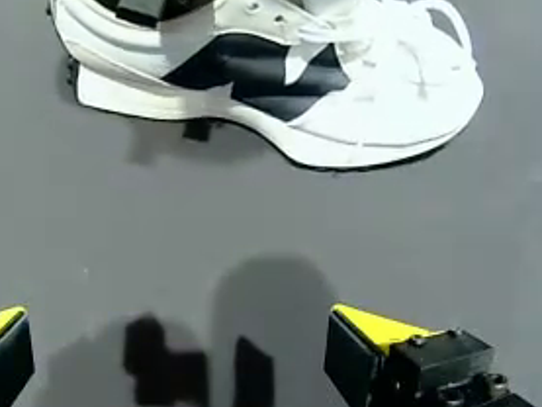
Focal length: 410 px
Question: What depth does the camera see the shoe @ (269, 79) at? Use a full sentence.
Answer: The estimated depth of the shoe @ (269, 79) from the camera is 0.235 m.

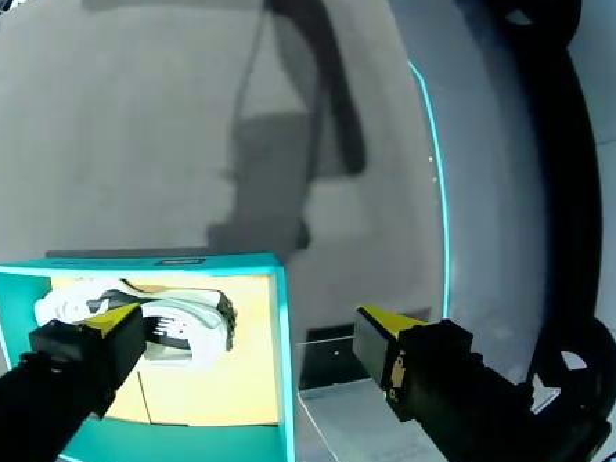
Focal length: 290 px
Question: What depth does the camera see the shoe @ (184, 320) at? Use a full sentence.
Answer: The estimated depth of the shoe @ (184, 320) from the camera is 0.293 m.

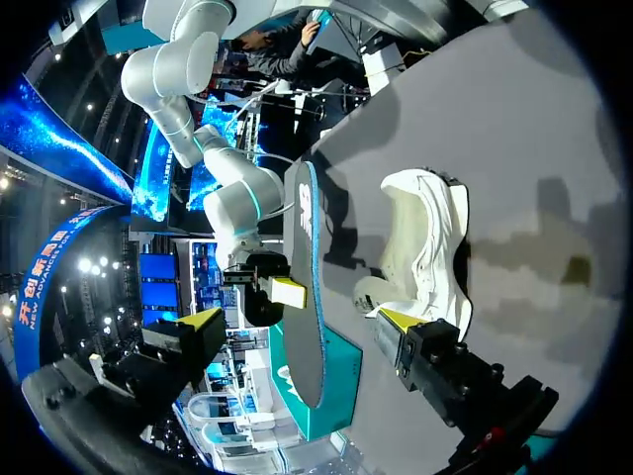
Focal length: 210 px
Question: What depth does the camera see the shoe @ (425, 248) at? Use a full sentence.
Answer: The estimated depth of the shoe @ (425, 248) from the camera is 0.199 m.

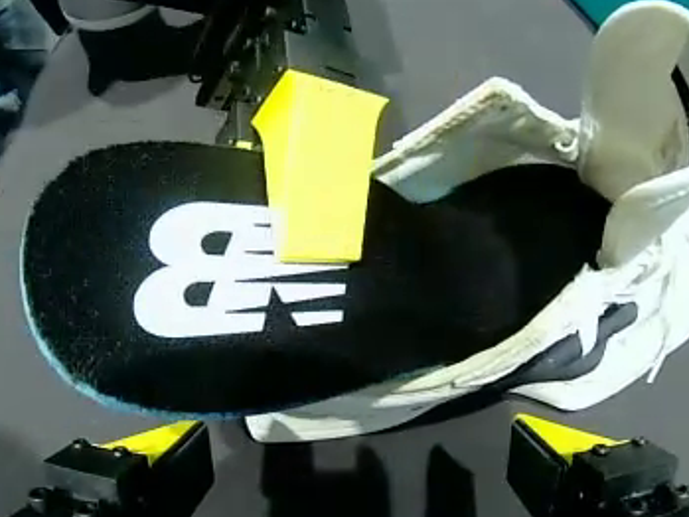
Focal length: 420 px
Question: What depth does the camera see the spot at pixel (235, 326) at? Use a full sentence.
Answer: The estimated depth of the spot at pixel (235, 326) from the camera is 0.074 m.

